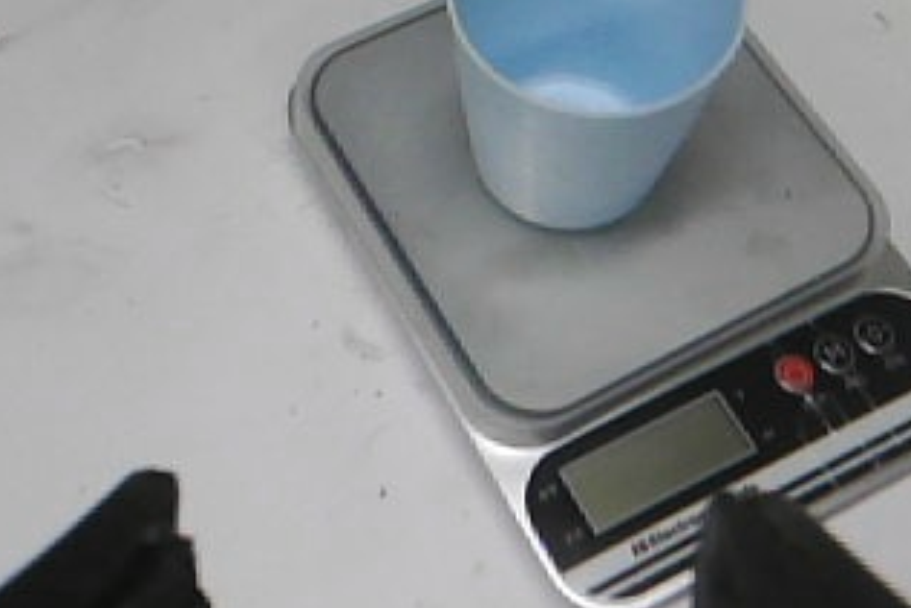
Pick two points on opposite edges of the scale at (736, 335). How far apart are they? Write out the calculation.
Physical size ≈ 14.2 cm
Edges: (431, 366), (828, 137)
Apparent size = √((828 − 431)² + (366 − 137)²) = 458 px
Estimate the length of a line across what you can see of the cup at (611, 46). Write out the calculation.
Physical size ≈ 7.1 cm
Edges: (456, 67), (742, 30)
Apparent size = √((742 − 456)² + (67 − 30)²) = 288 px
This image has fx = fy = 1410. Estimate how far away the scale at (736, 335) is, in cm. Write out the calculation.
Depth = focal length × physical size ÷ apparent size = 1410 × 14.2 ÷ 458 = 43.7 cm
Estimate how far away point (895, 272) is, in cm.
43.3
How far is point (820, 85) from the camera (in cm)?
49.1
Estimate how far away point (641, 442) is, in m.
0.403
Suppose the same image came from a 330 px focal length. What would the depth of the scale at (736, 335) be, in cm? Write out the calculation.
Depth = focal length × physical size ÷ apparent size = 330 × 14.2 ÷ 458 = 10.2 cm
